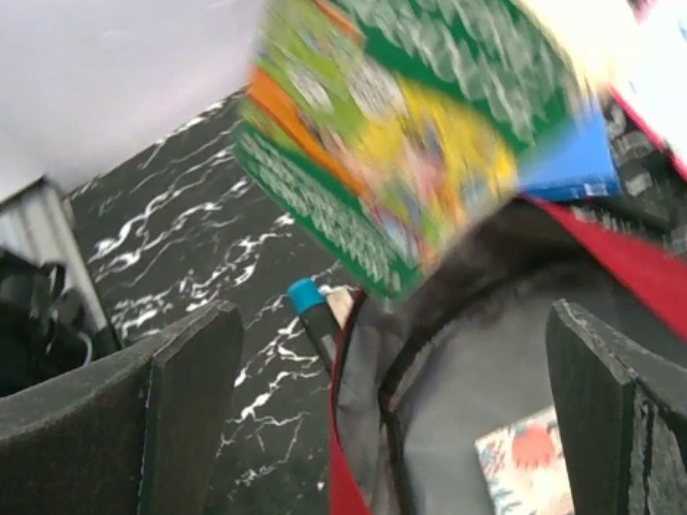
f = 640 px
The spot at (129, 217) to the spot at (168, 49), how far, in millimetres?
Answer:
224
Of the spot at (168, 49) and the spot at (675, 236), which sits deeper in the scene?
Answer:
spot at (168, 49)
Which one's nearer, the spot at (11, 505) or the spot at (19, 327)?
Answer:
spot at (11, 505)
